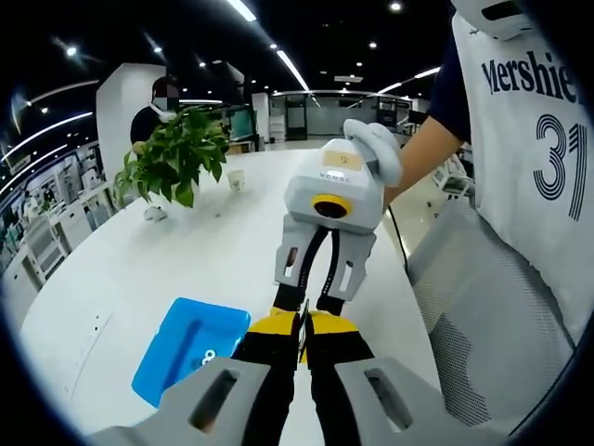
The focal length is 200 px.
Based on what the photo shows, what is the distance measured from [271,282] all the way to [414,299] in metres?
0.251

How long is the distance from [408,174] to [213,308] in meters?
0.316

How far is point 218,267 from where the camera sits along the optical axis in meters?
0.369

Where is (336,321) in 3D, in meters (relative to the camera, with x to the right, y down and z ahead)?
(0.019, 0.053, 0.096)

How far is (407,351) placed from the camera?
7.67 inches

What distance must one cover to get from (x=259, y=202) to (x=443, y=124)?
0.565 m

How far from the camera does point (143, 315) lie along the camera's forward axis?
0.797ft

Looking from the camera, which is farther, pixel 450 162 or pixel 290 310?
pixel 450 162

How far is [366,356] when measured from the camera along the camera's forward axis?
6.2 centimetres

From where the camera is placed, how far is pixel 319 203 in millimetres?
128

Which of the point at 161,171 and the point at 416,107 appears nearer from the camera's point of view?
the point at 161,171

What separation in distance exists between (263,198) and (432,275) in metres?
0.565

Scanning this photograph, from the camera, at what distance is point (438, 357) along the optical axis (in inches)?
7.67

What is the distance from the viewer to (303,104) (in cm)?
506.5

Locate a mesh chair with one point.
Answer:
[483, 344]

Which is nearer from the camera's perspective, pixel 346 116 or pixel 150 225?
pixel 150 225

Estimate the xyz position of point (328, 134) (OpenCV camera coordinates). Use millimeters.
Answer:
(825, -2741, 5462)

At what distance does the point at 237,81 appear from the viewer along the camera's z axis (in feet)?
4.467
